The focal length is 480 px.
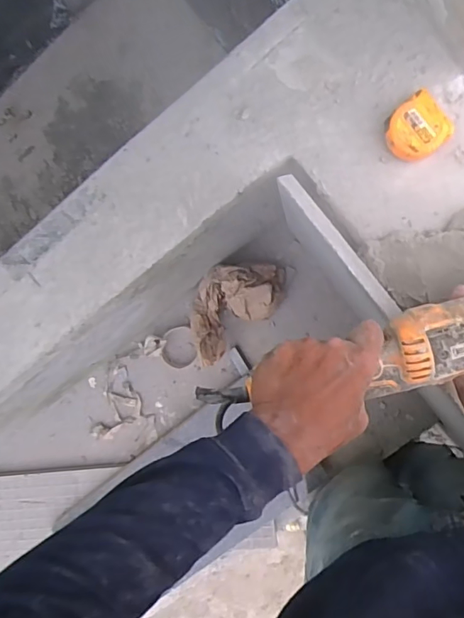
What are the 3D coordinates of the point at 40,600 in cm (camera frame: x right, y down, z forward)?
(-10.9, 16.7, 27.2)

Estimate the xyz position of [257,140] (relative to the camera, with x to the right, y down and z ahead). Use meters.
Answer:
(0.029, -0.189, 0.535)

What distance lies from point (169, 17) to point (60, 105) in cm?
51.5

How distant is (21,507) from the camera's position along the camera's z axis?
95.9 cm

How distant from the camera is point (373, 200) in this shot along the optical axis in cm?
51.9

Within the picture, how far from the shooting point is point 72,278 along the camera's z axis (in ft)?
1.91

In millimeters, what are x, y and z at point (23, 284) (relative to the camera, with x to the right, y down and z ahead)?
(-257, -30, 587)

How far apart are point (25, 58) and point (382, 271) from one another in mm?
1813

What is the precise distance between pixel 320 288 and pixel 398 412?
0.27m

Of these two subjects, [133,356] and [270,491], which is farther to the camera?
[133,356]

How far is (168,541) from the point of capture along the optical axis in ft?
1.00

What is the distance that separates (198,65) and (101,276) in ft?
4.34

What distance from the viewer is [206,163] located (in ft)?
1.79

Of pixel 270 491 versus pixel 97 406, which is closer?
pixel 270 491

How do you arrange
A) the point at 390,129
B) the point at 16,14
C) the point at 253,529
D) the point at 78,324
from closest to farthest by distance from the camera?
the point at 390,129
the point at 78,324
the point at 253,529
the point at 16,14

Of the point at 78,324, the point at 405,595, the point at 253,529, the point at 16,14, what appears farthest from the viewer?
the point at 16,14

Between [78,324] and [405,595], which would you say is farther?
[78,324]

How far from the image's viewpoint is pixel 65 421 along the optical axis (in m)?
1.01

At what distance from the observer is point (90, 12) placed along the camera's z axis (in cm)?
165.8

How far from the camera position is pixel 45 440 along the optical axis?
1.02 metres

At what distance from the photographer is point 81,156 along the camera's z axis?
1.76 metres

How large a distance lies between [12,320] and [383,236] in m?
0.45

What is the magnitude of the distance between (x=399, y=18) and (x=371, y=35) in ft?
0.10
